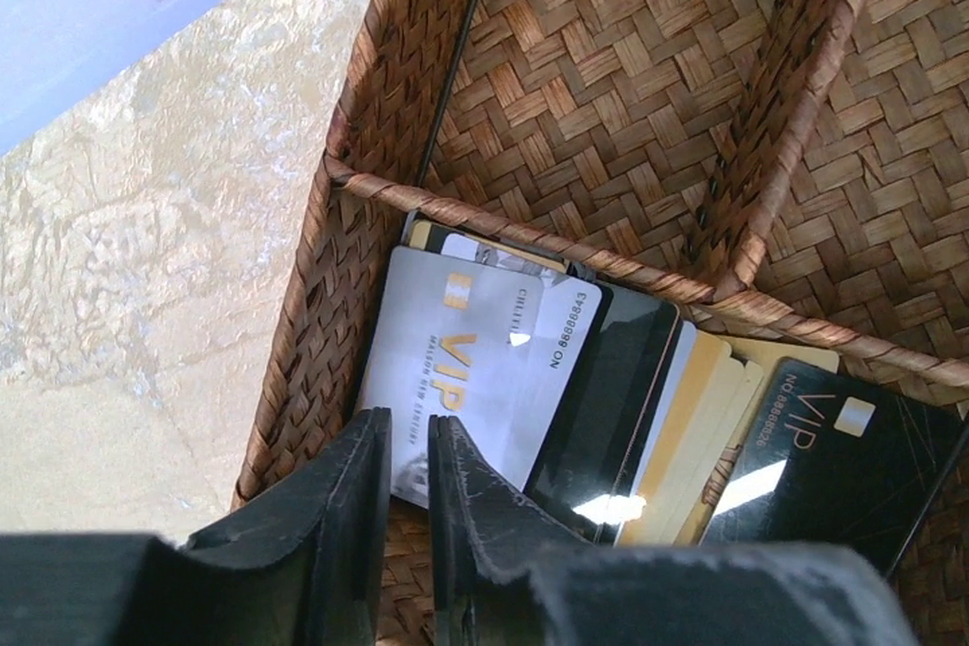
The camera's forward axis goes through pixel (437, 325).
- Please provide the x, y, z coordinates, in centimeters, of the dark card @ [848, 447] in a frame centered at the closed fingertips of the gripper and aligned with the camera (x right, y up, z backward).
= (13.6, -1.4, -3.2)
